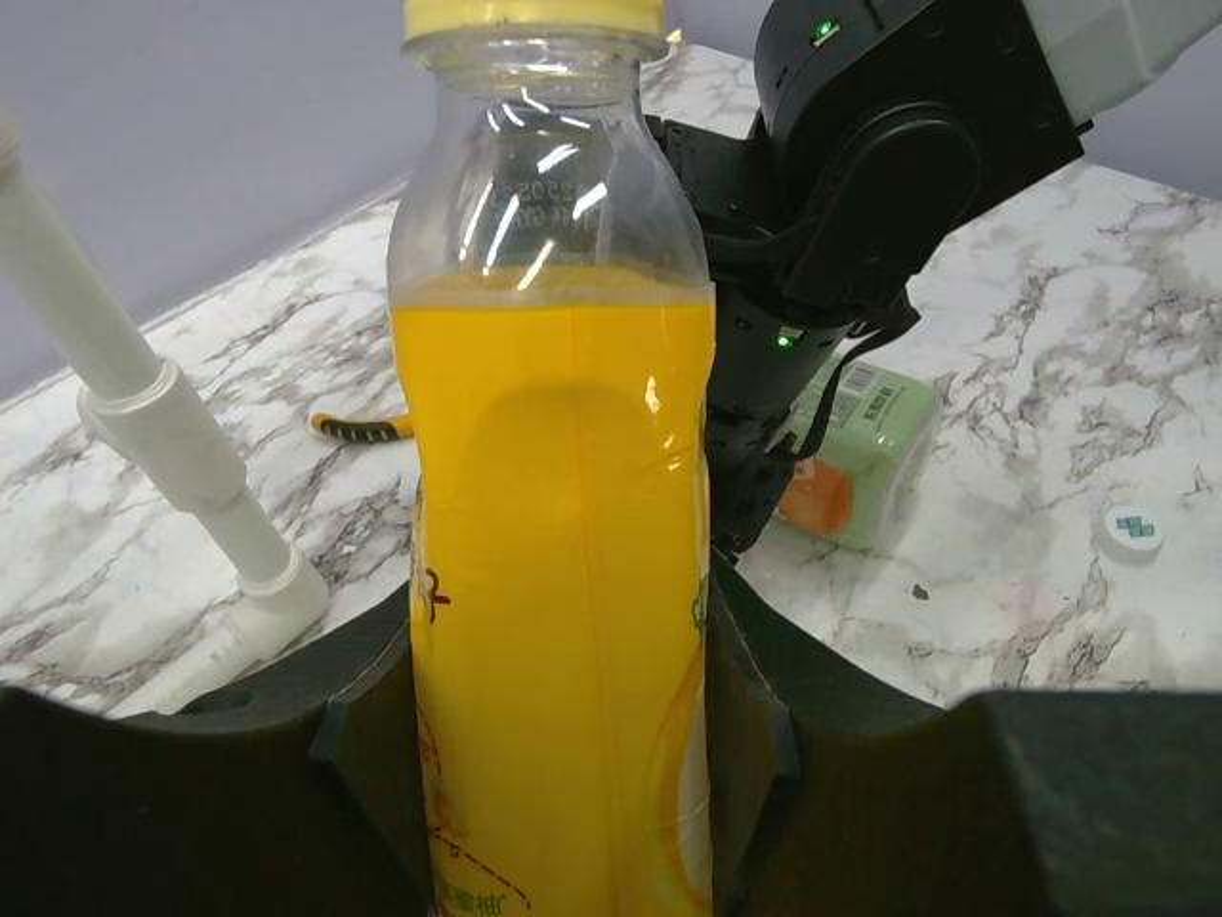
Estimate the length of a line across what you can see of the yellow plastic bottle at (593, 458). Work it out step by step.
Actual span ≈ 3.5 cm
Edge pixels: (421, 458), (703, 458)
Apparent span = 703 - 421 = 282 px
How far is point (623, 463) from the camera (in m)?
0.084
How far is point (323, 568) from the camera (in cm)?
43.4
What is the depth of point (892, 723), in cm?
6.8
